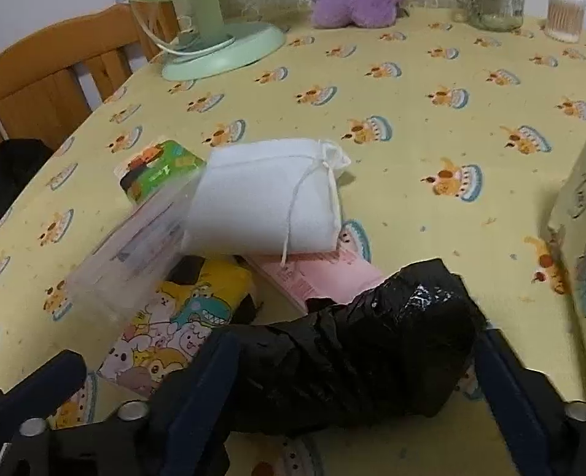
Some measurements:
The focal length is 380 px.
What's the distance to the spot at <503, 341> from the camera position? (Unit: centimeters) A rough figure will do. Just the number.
9
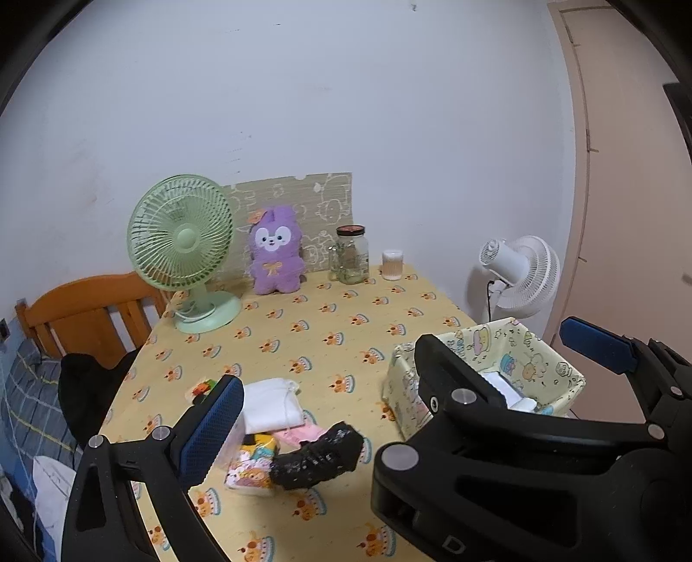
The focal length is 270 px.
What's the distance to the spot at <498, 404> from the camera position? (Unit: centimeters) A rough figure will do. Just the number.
6
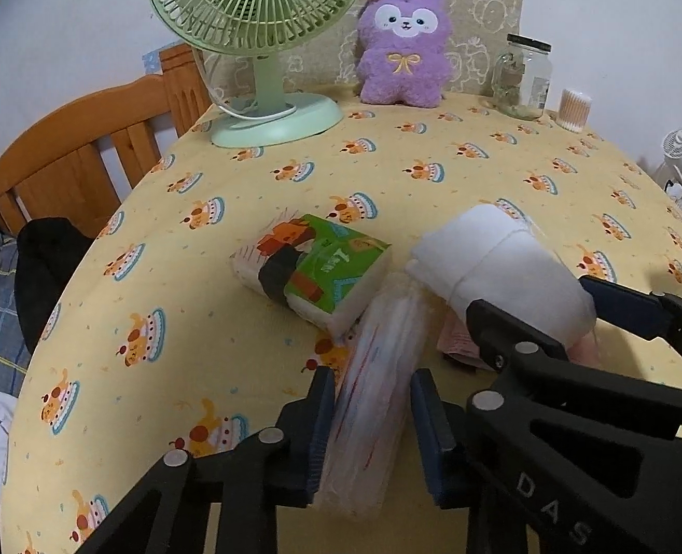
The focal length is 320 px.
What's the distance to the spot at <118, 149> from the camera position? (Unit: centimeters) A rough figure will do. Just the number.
52
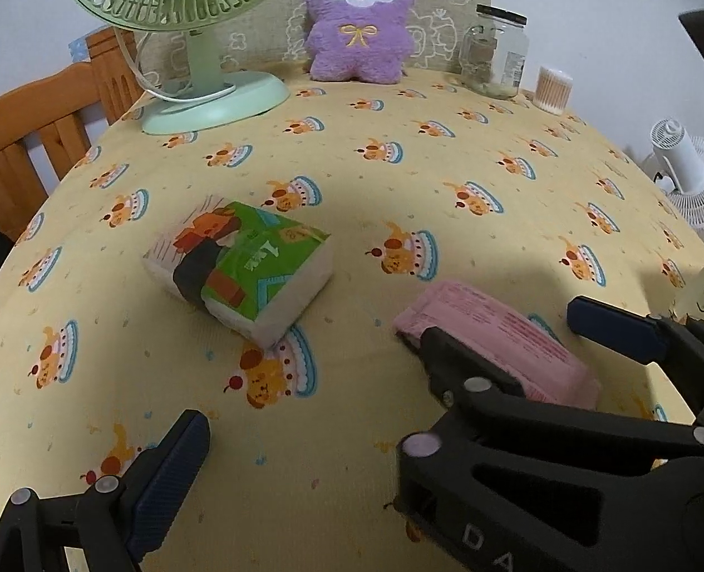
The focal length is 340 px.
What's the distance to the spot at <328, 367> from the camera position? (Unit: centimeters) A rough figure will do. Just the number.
13
